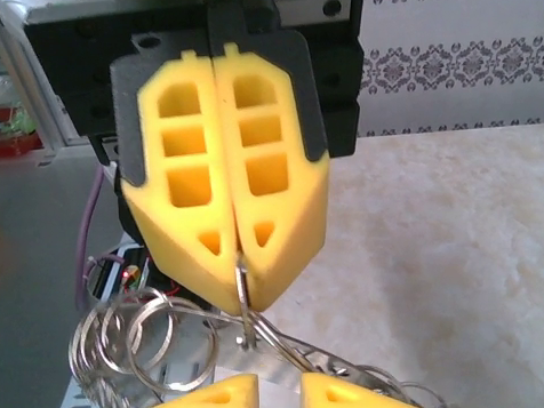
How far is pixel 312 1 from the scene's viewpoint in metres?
0.142

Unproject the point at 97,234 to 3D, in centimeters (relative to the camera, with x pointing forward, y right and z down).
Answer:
(55.2, -21.4, 3.8)

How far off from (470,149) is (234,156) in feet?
1.958

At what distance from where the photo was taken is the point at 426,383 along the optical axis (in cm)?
36.1

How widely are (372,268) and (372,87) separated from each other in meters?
0.346

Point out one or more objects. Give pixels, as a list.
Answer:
- pinched ring (244, 290)

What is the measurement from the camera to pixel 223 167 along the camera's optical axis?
0.108 m

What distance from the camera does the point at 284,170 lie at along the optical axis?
0.112 m

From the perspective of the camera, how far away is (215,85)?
0.116m

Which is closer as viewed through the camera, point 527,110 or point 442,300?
point 442,300

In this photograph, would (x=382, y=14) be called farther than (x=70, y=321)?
Yes

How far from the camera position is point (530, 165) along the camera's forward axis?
586 mm

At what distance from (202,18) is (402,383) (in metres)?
0.326

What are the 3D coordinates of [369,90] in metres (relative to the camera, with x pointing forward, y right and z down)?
(0.707, 0.152, -0.176)

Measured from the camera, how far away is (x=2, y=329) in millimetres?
446

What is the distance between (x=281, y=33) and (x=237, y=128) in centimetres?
3.2

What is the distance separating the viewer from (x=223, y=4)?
5.08 inches

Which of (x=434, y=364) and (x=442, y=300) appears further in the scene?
(x=442, y=300)
